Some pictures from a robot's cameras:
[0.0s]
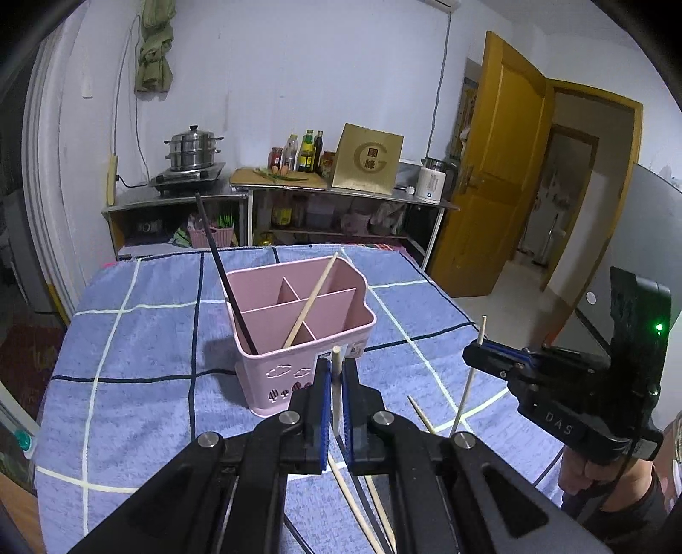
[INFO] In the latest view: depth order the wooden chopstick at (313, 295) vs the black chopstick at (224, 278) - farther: The wooden chopstick.
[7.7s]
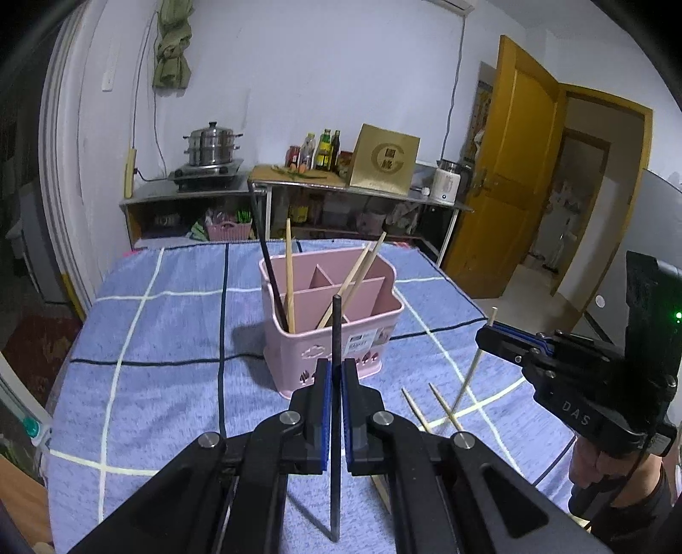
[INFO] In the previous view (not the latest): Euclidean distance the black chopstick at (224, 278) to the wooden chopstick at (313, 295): 9 cm.
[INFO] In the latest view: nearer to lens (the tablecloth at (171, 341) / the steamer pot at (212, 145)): The tablecloth.
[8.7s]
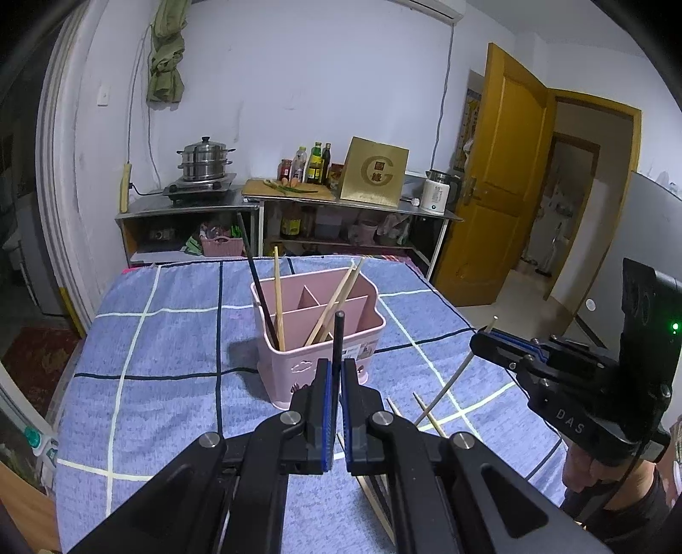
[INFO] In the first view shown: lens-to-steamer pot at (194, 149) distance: 94 cm.
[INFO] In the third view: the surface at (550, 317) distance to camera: 208 cm.
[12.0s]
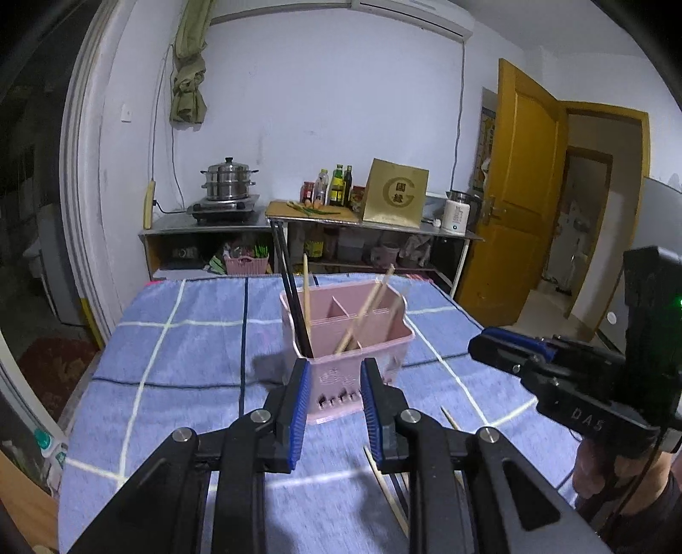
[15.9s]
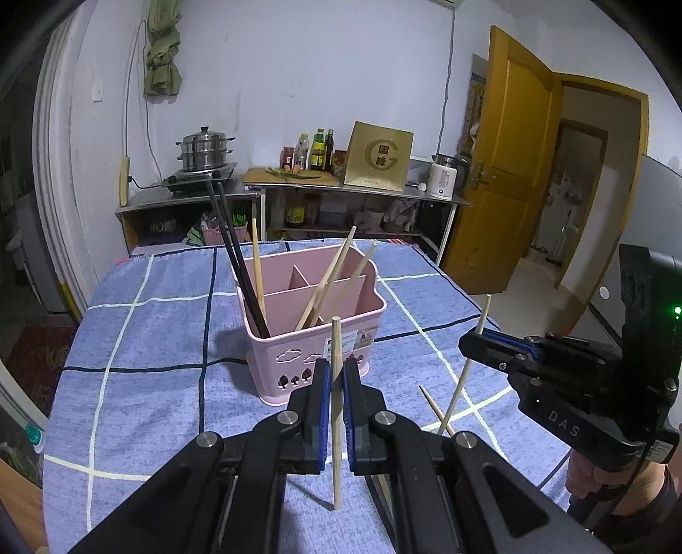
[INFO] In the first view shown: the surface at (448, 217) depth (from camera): 141 cm.
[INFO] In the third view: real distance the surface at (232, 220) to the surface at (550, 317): 295 cm.
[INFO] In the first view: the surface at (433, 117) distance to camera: 136 cm.
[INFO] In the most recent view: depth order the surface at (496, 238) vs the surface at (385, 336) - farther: The surface at (496, 238).
